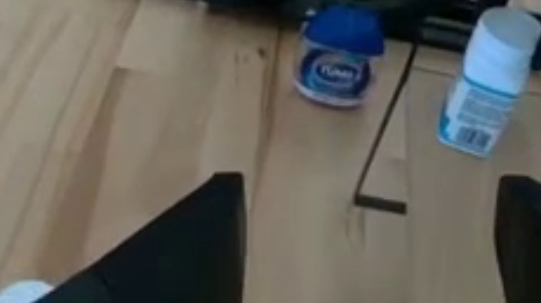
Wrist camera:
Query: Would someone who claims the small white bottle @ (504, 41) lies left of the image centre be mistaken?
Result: Yes.
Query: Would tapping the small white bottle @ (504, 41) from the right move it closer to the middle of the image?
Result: Yes.
